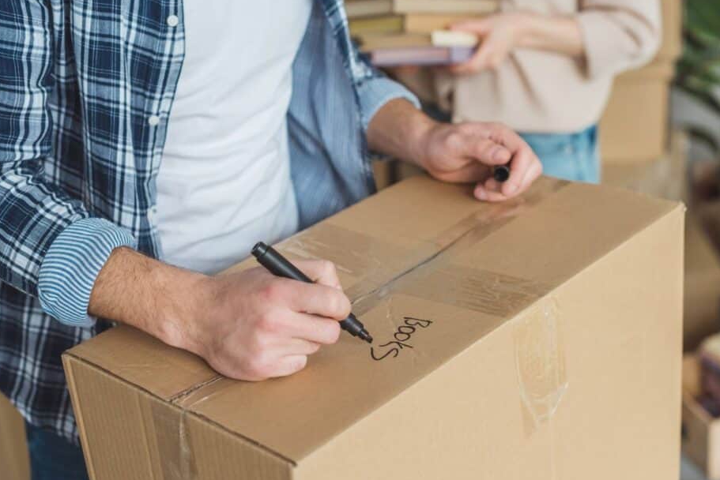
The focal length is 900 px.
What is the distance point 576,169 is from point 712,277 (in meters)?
0.85

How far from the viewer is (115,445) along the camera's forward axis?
24.3 inches

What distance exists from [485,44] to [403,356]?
864 millimetres

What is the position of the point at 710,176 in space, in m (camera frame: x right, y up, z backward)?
(1.13, 0.21, -2.92)

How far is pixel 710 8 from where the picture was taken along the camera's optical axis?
2.64m

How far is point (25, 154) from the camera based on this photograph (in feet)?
2.32

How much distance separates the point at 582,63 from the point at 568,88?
47 mm

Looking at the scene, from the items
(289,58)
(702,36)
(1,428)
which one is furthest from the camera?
(702,36)

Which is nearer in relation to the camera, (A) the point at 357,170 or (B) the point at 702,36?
(A) the point at 357,170

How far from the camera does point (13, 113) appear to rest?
0.69m

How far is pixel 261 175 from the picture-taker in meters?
0.92

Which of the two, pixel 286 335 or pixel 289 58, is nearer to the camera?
pixel 286 335

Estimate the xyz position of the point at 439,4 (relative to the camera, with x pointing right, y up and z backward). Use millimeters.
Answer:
(122, 360, -1375)

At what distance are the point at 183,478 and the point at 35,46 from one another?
0.35m

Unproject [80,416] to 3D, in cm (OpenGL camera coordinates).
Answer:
(-20, -13, -64)

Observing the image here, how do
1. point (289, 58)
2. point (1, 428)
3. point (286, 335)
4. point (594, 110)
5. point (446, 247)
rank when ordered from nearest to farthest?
point (286, 335) < point (446, 247) < point (289, 58) < point (1, 428) < point (594, 110)

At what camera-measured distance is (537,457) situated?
670mm

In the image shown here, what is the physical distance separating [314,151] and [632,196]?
0.38 meters

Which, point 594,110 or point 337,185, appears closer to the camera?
point 337,185

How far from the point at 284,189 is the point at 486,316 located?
40cm

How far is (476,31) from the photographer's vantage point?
1.36 metres

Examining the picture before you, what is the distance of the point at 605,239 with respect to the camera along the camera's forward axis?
2.39ft

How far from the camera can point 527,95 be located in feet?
4.74
